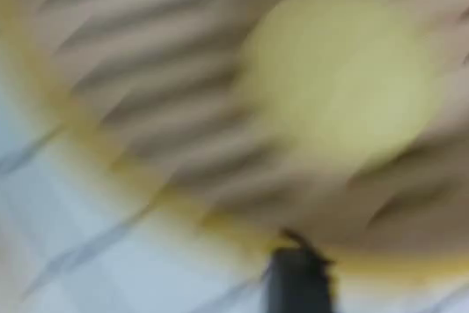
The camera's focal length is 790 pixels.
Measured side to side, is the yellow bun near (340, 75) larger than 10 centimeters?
no
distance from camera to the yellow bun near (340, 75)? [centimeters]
21.4 centimeters
